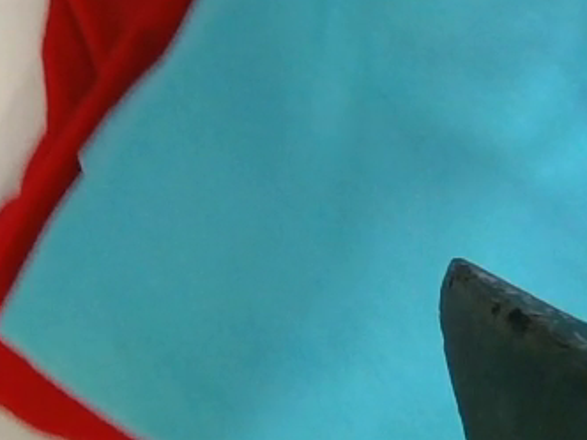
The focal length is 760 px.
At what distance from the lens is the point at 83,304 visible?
0.782 ft

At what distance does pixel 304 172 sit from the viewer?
0.248m

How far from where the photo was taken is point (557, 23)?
251 millimetres

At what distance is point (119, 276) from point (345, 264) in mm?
73

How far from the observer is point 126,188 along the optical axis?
0.239 meters

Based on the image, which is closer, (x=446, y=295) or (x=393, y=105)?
(x=446, y=295)

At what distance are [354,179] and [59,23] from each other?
0.374ft

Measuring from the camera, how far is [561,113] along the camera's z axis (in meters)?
0.251

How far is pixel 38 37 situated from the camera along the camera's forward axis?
0.874ft

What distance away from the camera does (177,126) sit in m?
0.241

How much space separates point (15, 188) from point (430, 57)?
153 mm

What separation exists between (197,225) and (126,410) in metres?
0.063

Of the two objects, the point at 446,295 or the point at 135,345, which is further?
the point at 135,345

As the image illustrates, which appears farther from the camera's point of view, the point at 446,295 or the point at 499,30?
the point at 499,30

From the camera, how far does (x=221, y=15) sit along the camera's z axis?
9.47 inches

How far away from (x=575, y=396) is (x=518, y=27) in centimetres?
17.9

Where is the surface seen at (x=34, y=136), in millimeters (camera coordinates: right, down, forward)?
(-95, -30, 268)

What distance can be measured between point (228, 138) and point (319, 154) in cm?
3.0

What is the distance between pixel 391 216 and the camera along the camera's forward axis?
251 mm

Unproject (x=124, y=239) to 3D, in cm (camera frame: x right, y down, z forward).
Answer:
(-5.4, 0.6, 24.0)

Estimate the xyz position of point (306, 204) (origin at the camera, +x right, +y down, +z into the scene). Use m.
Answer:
(0.004, -0.005, 0.248)
